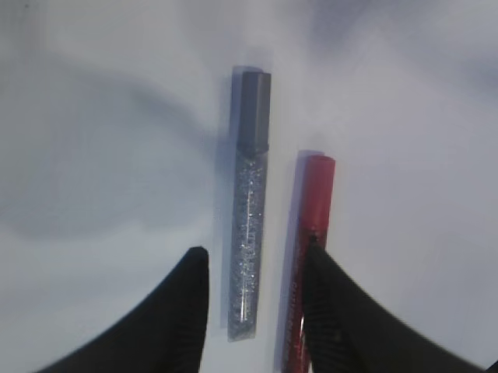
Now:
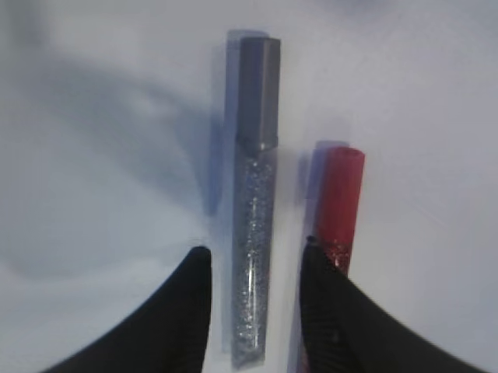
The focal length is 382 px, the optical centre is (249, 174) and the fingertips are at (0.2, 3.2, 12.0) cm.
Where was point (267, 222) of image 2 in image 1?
[259, 211]
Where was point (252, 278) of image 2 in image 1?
[247, 256]
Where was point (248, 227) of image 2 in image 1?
[244, 214]
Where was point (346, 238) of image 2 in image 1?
[322, 226]
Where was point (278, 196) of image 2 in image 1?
[268, 191]
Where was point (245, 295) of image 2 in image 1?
[240, 271]
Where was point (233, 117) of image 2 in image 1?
[235, 129]
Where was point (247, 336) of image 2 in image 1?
[242, 307]
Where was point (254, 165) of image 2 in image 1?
[250, 165]
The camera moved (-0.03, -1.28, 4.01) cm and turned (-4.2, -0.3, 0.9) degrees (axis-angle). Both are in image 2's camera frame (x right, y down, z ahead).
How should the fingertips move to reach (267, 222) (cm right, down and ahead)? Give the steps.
In image 1: (259, 211)
Lens distortion: small
With the camera's turn undone = (259, 211) rotated by (4.2, 0.3, -0.9) degrees = (261, 183)
Shift in y = 183 − 222 = -39 px
Pixels from centre = 183 − 174 = 9 px
Depth = (focal length × move down − pixels from centre × move ahead) / shift = (382 × (-1.28) − 9 × 4.01) / (-39) = (-488.96 − 36.09) / (-39) = -525.05 / (-39) = 13.5 cm
Right of the camera = (x − centre x) × depth / focal length = (267 − 249) × 13.5 / 382 = 0.6 cm
Down from the camera = (y − centre y) × depth / focal length = (222 − 174) × 13.5 / 382 = 1.7 cm
From the fingertips = (right, down, depth) − fingertips = (0.6, 1.7, 13.5) − (0.2, 3.2, 12.0) = (0.4, -1.5, 1.5) cm
Between the fingers? no
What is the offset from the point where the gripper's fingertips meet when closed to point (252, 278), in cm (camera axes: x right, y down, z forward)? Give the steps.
In image 1: (247, 256)
Lens distortion: small
With the camera's turn undone = (247, 256) rotated by (4.2, 0.3, -0.9) degrees = (250, 227)
Shift in y = 227 − 278 = -51 px
Pixels from centre = 227 − 174 = 53 px
Depth = (focal length × move down − pixels from centre × move ahead) / shift = (382 × (-1.28) − 53 × 4.01) / (-51) = (-488.96 − 212.53) / (-51) = -701.49 / (-51) = 13.8 cm
Right of the camera = (x − centre x) × depth / focal length = (252 − 249) × 13.8 / 382 = 0.1 cm
Down from the camera = (y − centre y) × depth / focal length = (278 − 174) × 13.8 / 382 = 3.8 cm
From the fingertips = (right, down, depth) − fingertips = (0.1, 3.8, 13.8) − (0.2, 3.2, 12.0) = (-0.1, 0.6, 1.8) cm
Between the fingers? maybe
